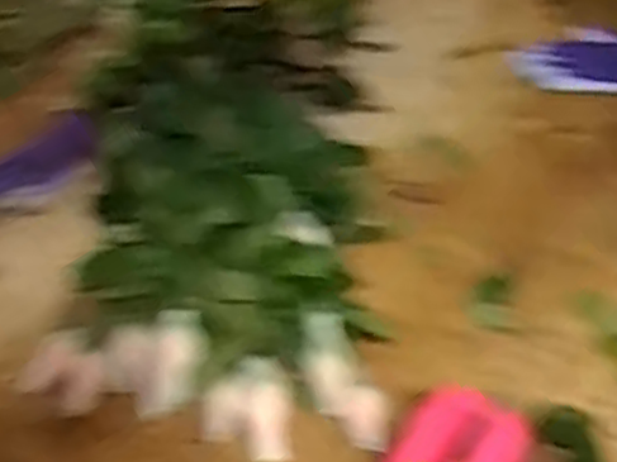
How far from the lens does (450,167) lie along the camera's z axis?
3.180 ft

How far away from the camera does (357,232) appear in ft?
2.872

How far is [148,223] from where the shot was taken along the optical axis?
83.9 cm

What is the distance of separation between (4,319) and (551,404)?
1.593 feet

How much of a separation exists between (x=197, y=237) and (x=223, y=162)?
0.233ft

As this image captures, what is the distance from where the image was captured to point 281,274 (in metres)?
0.780

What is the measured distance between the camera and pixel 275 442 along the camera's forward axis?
721 mm

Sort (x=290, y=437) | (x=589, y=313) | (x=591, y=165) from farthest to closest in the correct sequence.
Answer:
(x=591, y=165), (x=589, y=313), (x=290, y=437)

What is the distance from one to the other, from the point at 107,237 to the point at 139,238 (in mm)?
44

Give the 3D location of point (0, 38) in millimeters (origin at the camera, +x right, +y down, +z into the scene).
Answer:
(-371, -232, 1103)

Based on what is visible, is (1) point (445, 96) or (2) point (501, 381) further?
(1) point (445, 96)

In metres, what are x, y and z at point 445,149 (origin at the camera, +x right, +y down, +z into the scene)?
(0.148, -0.088, 0.984)

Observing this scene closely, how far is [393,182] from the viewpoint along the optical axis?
3.061ft

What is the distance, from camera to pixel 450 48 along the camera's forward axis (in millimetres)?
1118

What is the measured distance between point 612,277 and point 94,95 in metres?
0.596

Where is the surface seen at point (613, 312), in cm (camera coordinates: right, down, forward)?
(26.7, 7.1, 79.4)

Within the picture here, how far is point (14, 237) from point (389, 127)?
1.334ft

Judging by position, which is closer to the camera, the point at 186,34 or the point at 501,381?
the point at 501,381

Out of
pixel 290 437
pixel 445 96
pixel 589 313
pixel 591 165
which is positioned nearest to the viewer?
pixel 290 437

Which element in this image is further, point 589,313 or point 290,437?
point 589,313

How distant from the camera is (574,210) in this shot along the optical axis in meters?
0.896

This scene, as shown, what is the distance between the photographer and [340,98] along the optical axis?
1.010 metres

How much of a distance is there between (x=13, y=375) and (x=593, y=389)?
48.9 cm
